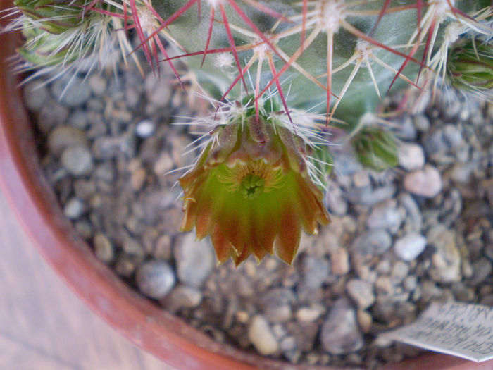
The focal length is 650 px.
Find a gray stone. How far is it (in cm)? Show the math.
Position in the image: (341, 330)
Endpoints: (341, 298), (341, 354)
Span in the image = 354 - 298 = 56 px
Actual span ≈ 1.2 cm
Distance = focal length · actual span / span in the image = 650 · 1.2 / 56 = 13.9 cm
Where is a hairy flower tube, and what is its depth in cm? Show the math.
Position in the image: (253, 192)
Endpoints: (237, 121), (264, 255)
Span in the image = √((264 - 237)² + (255 - 121)²) = 137 px
Actual span ≈ 2.2 cm
Distance = focal length · actual span / span in the image = 650 · 2.2 / 137 = 10.4 cm
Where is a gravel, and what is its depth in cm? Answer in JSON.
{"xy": [155, 278], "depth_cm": 14.4}
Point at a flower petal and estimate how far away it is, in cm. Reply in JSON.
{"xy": [288, 234], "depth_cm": 10.4}
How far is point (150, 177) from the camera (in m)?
0.153
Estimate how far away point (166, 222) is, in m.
0.149
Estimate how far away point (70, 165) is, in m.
0.150
